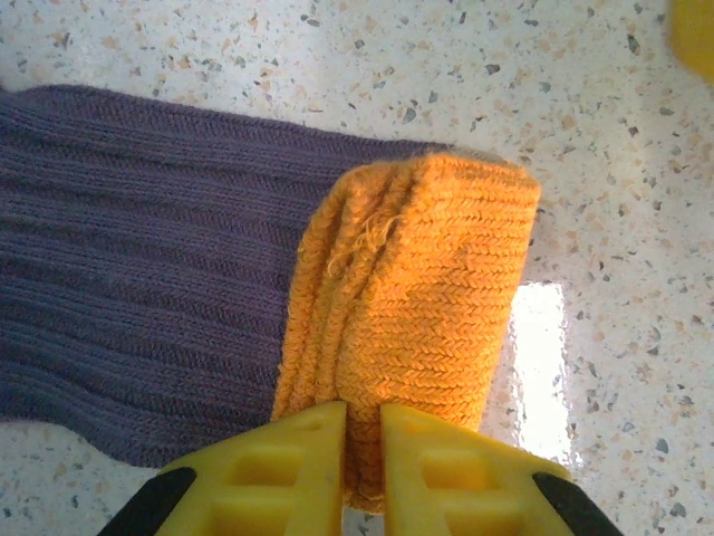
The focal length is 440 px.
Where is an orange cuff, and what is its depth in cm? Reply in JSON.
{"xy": [415, 245], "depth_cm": 7.4}
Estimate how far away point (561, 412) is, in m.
0.109
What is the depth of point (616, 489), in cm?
10.9
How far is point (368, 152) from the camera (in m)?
0.106
